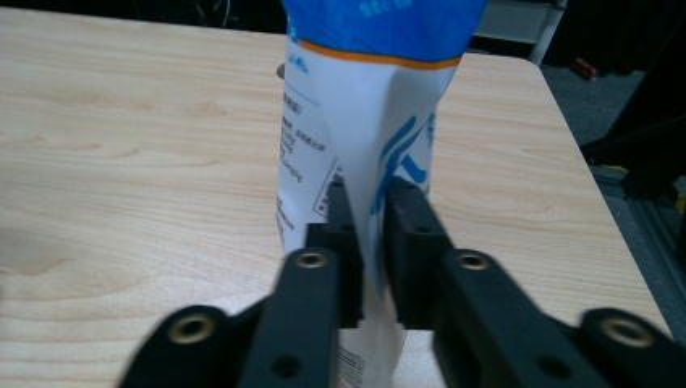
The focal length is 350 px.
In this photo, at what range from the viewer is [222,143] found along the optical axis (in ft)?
0.90

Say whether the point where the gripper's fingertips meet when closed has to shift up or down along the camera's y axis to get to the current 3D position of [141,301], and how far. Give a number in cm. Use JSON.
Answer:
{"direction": "down", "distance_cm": 4.9}

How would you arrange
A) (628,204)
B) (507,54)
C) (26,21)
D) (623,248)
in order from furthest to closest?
(507,54), (628,204), (26,21), (623,248)

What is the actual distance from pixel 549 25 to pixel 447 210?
4.658ft

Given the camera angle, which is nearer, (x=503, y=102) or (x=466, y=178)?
(x=466, y=178)

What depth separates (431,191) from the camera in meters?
0.24

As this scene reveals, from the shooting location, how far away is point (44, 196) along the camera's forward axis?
9.07 inches

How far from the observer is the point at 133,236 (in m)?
0.21

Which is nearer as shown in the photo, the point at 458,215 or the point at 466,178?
the point at 458,215

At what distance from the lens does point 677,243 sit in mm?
957

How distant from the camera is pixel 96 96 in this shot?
12.53 inches

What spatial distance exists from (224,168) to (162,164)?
0.05 meters

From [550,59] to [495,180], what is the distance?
1.80 m

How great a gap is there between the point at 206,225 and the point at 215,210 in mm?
12

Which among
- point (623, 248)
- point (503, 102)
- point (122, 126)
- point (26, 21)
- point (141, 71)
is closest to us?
point (623, 248)

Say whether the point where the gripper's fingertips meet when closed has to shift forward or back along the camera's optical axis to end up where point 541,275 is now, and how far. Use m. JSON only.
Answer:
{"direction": "forward", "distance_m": 0.084}

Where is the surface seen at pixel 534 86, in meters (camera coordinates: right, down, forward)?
(0.190, -0.106, 0.345)

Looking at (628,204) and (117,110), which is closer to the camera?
(117,110)

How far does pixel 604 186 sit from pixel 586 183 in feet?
3.62

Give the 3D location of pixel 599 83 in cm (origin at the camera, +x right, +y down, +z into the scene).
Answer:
(119.5, -51.4, 162.1)

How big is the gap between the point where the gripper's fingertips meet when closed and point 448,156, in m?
0.18

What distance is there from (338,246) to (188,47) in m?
0.40

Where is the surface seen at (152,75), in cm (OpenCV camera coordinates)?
(-18.8, -11.8, 34.7)

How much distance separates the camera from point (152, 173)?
9.77 inches

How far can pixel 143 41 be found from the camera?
1.317 feet

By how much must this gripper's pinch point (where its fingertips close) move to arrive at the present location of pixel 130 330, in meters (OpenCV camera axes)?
(-0.112, 0.060, 0.058)

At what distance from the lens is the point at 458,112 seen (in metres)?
0.31
